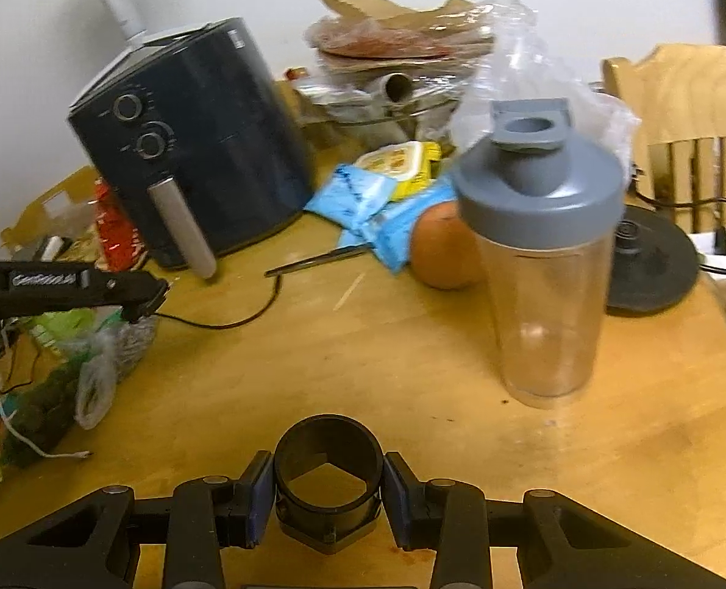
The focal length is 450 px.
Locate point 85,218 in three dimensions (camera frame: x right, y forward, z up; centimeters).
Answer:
(-59.5, 85.7, 18.3)

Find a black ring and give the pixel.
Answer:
[329,481]

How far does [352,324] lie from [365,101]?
0.851ft

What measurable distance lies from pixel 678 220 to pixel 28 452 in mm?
873

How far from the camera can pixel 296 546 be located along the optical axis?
284 millimetres

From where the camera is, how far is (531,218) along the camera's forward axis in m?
0.193

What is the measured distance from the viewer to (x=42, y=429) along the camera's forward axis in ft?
1.415

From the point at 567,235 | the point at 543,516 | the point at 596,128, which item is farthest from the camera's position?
the point at 596,128

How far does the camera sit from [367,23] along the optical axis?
437 millimetres

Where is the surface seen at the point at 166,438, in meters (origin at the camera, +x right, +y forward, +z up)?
(-0.193, 0.405, -0.138)

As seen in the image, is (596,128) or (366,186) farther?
(366,186)

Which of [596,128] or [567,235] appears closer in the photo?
[567,235]

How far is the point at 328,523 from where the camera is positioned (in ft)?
0.367

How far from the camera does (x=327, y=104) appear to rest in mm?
527

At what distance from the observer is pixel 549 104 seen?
0.210m

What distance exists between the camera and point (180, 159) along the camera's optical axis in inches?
19.68

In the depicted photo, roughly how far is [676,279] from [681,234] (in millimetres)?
64

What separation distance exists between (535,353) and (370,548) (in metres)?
0.166
